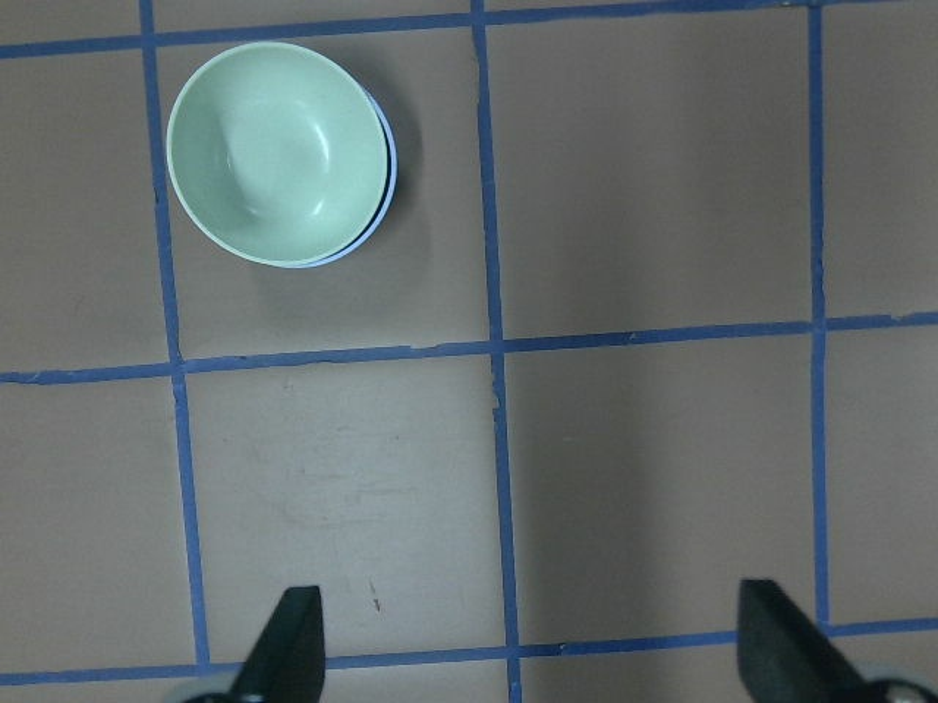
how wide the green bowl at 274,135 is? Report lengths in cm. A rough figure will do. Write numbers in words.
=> fourteen centimetres
